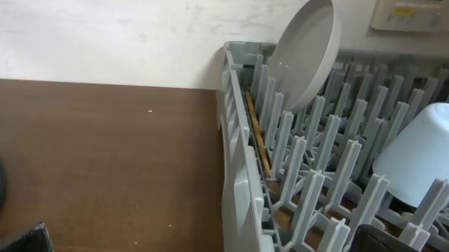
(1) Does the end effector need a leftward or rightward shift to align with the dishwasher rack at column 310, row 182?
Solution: right
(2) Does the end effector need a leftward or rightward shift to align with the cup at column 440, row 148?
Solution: right
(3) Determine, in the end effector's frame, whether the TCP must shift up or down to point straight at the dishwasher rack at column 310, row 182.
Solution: down
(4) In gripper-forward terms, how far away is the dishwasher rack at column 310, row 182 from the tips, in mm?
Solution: approx. 138 millimeters
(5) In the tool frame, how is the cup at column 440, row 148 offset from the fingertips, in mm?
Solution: 209 millimeters to the right, 57 millimeters down, 162 millimeters forward
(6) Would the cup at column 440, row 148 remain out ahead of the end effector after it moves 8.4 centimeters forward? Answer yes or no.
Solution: yes
